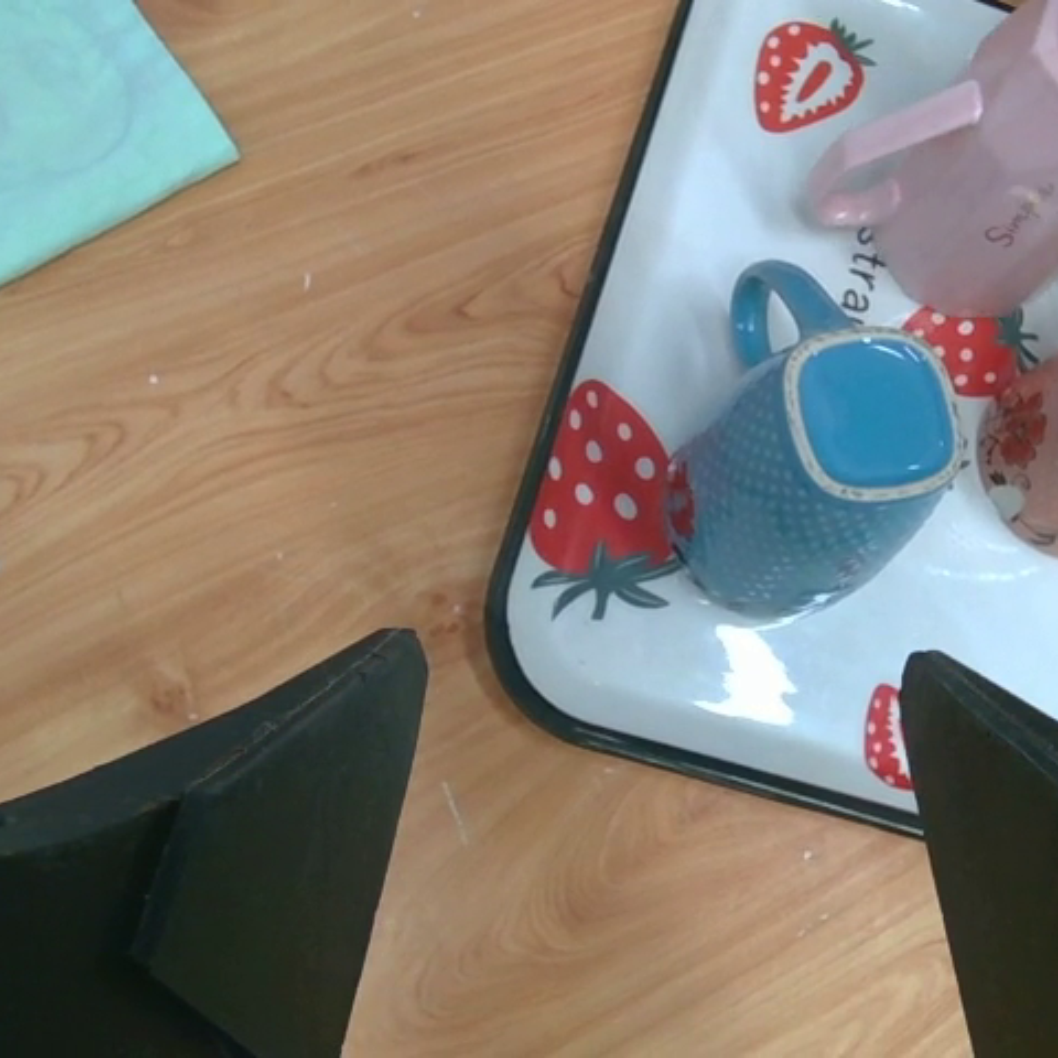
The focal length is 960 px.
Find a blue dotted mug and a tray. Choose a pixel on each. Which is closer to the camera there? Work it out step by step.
Blue dotted mug: pixel (814, 474), depth ≈ 25.3 cm
Tray: pixel (657, 682), depth ≈ 33.7 cm
Compare the depths: 25.3 < 33.7
Closer: blue dotted mug
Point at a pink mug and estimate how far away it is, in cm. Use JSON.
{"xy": [1028, 153], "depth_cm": 30.5}
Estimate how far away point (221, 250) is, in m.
0.35
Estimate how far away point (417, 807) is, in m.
0.32
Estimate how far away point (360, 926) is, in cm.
12.3
